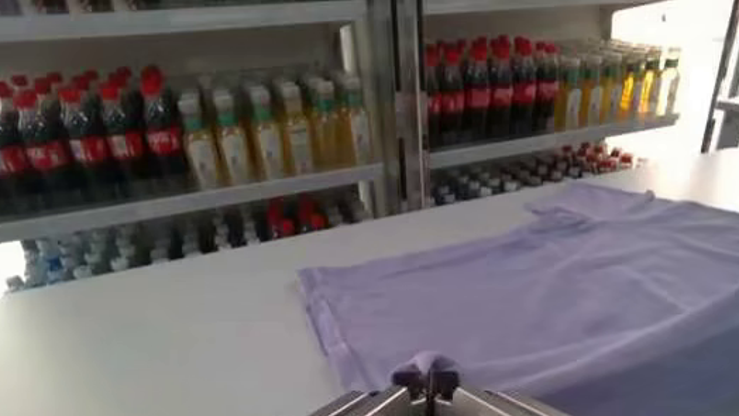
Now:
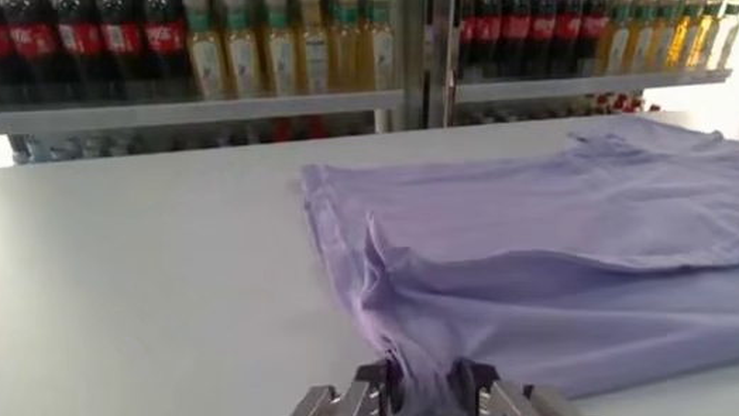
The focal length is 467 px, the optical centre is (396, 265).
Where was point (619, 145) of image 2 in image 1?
[566, 218]
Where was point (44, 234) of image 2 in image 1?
[87, 352]
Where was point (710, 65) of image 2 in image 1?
[659, 111]
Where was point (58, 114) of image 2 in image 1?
[69, 218]
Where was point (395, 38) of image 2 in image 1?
[371, 118]
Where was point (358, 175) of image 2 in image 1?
[347, 269]
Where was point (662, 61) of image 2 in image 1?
[615, 112]
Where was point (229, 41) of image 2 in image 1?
[221, 138]
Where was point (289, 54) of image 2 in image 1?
[276, 142]
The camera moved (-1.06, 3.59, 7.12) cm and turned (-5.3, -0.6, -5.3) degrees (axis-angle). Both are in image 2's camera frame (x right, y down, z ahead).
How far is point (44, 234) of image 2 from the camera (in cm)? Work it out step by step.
Match in image 1: (87, 352)
Lens distortion: small
With the camera's turn undone = (87, 352) rotated by (5.3, 0.6, 5.3) degrees = (92, 280)
Disparity in x = 92 - 44 = 48 px
Pixels from centre = 92 - 396 = -304 px
Depth = (focal length * move right - pixels from centre * move ahead) / disparity = (467 * (-1.06) - (-304) * 7.12) / 48 = (-495.02 - (-2164.48)) / 48 = 1669.46 / 48 = 34.8 cm
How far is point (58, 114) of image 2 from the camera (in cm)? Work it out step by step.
Match in image 1: (69, 218)
Lens distortion: small
With the camera's turn undone = (69, 218) rotated by (5.3, 0.6, 5.3) degrees = (79, 144)
Disparity in y = 144 - 114 = 30 px
Pixels from centre = 144 - 265 = -121 px
Depth = (focal length * move down - pixels from centre * move ahead) / disparity = (467 * 3.59 - (-121) * 7.12) / 30 = (1676.53 - (-861.52)) / 30 = 2538.05 / 30 = 84.6 cm
